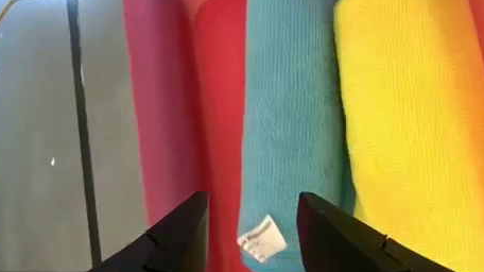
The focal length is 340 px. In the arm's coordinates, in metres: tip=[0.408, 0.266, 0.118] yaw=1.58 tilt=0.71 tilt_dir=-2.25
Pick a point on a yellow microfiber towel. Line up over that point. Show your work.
Yellow microfiber towel: at (421, 138)
Spot straight below the gripper: (341, 193)
Gap right in the picture ≈ 0.042 m
Gap up in the picture ≈ 0.026 m
Picture right, in the arm's axes = (cos(yaw), sin(yaw)) = (cos(1.58), sin(1.58)) = (-0.009, 1.000)
Picture up, in the arm's axes = (-sin(yaw), cos(yaw)) = (-1.000, -0.009)
Move = gap right * picture right + gap up * picture up = 0.042 * (-0.009, 1.000) + 0.026 * (-1.000, -0.009) = (-0.026, 0.042) m
Goal = tip + move = (0.408, 0.266) + (-0.026, 0.042) = (0.382, 0.308) m
Distance to move = sqrt((-0.026)^2 + 0.042^2) = 0.049 m
Lined up before the move (within 0.02 m)? 0.049 >= 0.02, so no
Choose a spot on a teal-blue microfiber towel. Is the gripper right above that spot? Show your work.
Teal-blue microfiber towel: at (294, 155)
Spot straight below the gripper: (341, 193)
Gap right in the picture ≈ -0.019 m
Gap up in the picture ≈ 0.021 m
Picture right, in the arm's axes = (cos(yaw), sin(yaw)) = (cos(1.58), sin(1.58)) = (-0.009, 1.000)
Picture up, in the arm's axes = (-sin(yaw), cos(yaw)) = (-1.000, -0.009)
Move = gap right * picture right + gap up * picture up = -0.019 * (-0.009, 1.000) + 0.021 * (-1.000, -0.009) = (-0.021, -0.019) m
Goal = tip + move = (0.408, 0.266) + (-0.021, -0.019) = (0.387, 0.247) m
Distance to move = sqrt((-0.021)^2 + (-0.019)^2) = 0.028 m
Lined up (within 0.02 m)? 0.028 >= 0.02, so no
